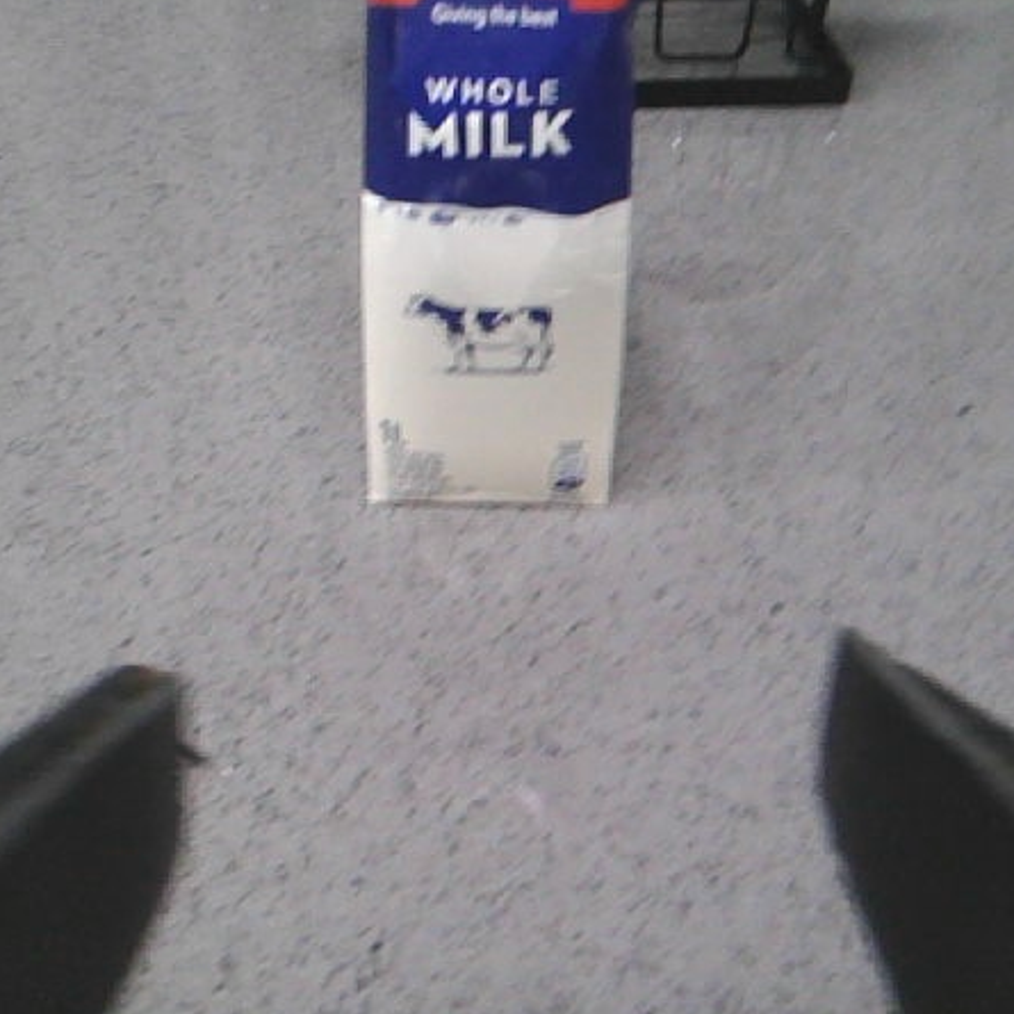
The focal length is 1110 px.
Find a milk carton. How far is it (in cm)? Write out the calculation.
Pixel: (495, 276)
Opposite edges: (360, 238), (629, 244)
Size in pixels = sqrt((629 - 360)^2 + (244 - 238)^2) = 269 px
Real size ≈ 6.6 cm
Distance from the camera = focal length * real size / size in pixels = 1110 * 6.6 / 269 = 27.2 cm
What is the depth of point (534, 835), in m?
0.27
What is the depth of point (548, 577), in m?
0.33
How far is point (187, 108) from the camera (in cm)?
53.5
